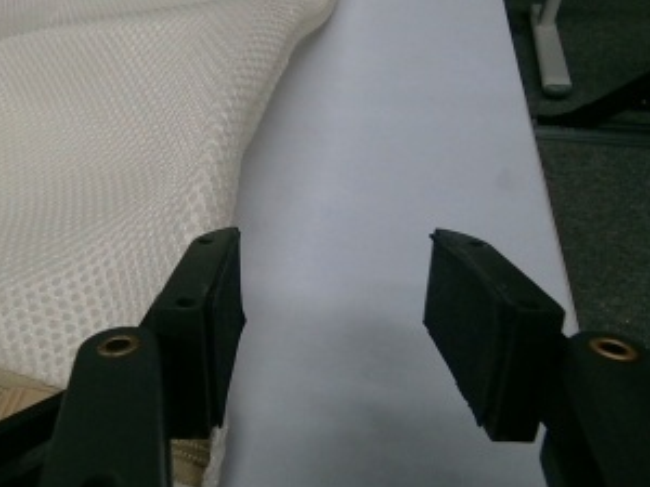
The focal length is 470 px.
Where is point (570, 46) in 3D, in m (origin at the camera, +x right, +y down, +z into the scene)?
(0.717, -0.577, 1.427)

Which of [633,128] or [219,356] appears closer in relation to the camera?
[219,356]

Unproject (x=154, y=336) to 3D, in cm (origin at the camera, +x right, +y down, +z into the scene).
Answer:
(-2.6, 1.4, 6.9)

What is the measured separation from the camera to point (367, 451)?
0.122m

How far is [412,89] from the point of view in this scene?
0.220m

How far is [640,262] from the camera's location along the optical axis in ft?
3.106

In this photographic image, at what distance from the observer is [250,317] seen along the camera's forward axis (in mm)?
148

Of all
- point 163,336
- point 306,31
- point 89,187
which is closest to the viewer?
point 163,336

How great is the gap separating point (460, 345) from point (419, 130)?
0.431ft

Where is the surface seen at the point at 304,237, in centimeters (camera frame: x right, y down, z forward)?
(-0.8, -0.2, 16.8)

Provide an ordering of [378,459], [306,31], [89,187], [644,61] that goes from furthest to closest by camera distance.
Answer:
[644,61]
[306,31]
[89,187]
[378,459]

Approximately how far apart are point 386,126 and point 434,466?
5.35 inches

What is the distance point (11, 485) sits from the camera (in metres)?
0.058

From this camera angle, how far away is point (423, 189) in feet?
0.590

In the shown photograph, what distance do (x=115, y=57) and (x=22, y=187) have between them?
0.077m

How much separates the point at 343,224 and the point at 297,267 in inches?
0.96

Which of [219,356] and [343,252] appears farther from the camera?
[343,252]

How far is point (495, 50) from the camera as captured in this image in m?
0.237

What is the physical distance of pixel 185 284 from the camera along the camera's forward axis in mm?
78

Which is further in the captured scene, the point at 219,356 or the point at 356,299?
the point at 356,299

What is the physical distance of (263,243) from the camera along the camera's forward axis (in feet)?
0.547

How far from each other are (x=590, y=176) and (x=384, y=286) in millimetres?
1114
